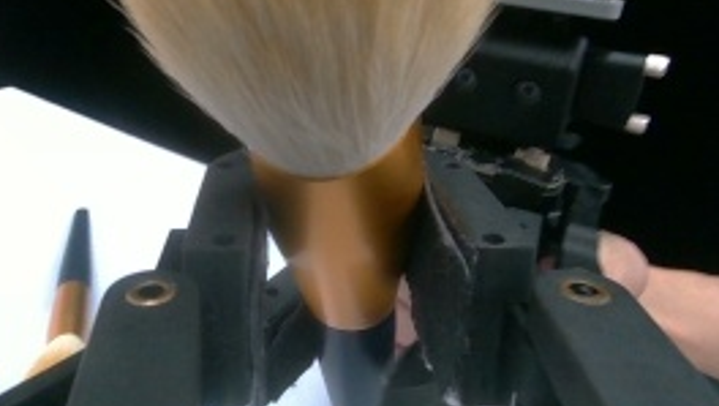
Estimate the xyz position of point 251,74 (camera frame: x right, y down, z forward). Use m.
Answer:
(-0.012, -0.014, 0.063)

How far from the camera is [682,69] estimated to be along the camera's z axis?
103.1 centimetres

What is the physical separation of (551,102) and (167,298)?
15.6 centimetres

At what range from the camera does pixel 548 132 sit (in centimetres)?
19.8

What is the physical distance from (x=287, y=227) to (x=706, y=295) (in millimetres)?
329

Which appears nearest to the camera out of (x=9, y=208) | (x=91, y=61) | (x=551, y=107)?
(x=551, y=107)

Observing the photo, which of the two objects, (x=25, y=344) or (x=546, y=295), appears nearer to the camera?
(x=546, y=295)

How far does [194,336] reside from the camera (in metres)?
0.063

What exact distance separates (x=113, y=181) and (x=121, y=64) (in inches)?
28.73

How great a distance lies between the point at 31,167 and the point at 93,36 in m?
0.780

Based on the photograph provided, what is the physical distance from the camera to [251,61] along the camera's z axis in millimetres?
62

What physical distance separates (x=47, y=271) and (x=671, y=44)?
1027mm

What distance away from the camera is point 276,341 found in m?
0.106

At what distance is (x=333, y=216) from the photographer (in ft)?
0.278

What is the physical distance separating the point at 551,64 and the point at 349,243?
4.96 inches

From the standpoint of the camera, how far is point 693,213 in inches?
44.23

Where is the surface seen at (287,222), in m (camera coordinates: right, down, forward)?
(-0.011, 0.003, 0.088)

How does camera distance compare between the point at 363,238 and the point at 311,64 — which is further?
the point at 363,238

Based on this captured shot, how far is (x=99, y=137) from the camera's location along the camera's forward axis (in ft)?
1.575

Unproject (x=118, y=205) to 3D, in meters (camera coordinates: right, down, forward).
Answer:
(-0.167, 0.002, 0.391)

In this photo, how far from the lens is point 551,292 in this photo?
74mm

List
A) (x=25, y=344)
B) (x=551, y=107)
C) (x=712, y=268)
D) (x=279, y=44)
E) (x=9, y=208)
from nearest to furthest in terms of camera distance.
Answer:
(x=279, y=44), (x=551, y=107), (x=25, y=344), (x=9, y=208), (x=712, y=268)

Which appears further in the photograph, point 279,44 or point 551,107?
point 551,107
